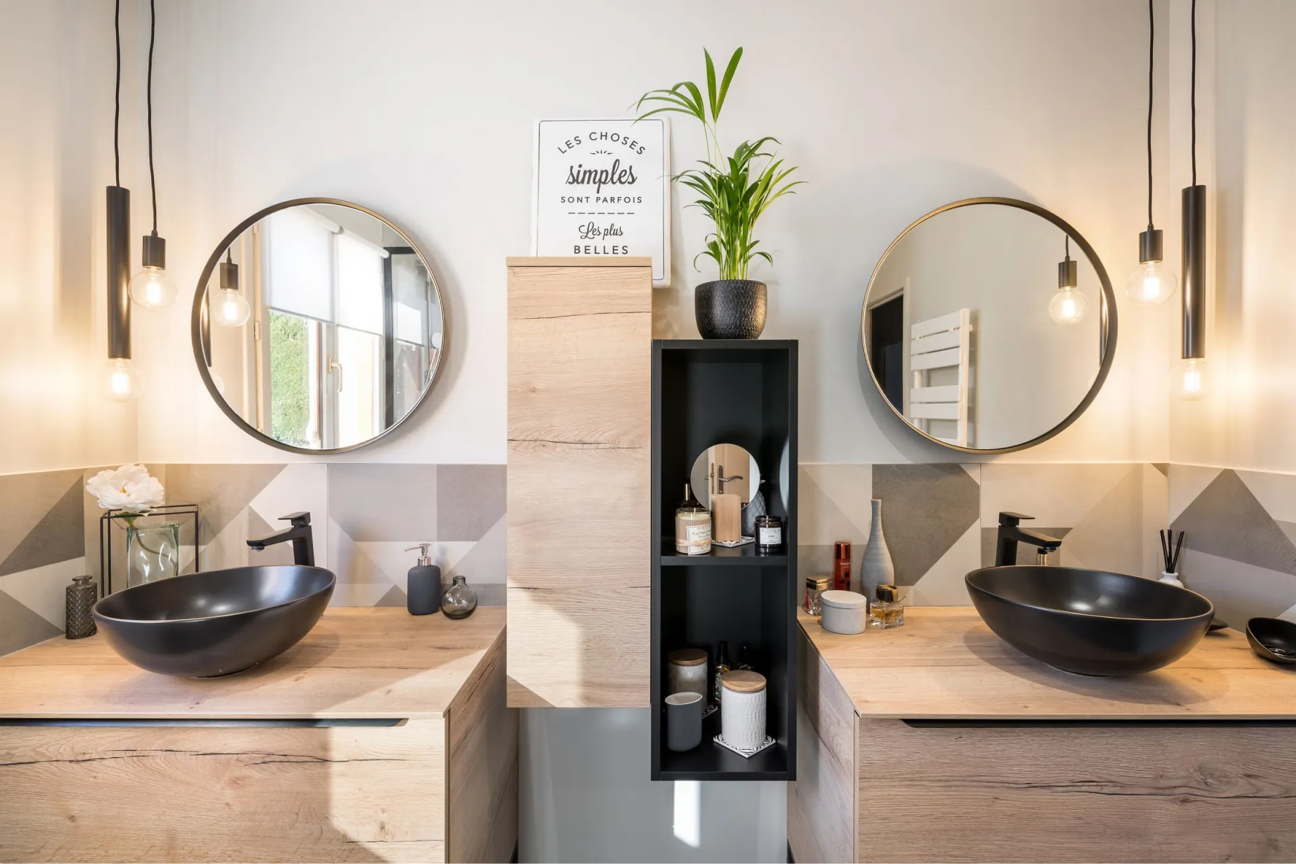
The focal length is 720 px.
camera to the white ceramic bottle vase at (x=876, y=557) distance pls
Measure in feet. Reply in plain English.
About 4.8 feet.
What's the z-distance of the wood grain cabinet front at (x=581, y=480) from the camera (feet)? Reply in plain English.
Roughly 4.1 feet from the viewpoint.
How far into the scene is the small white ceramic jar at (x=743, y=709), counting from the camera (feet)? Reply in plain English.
4.2 feet.
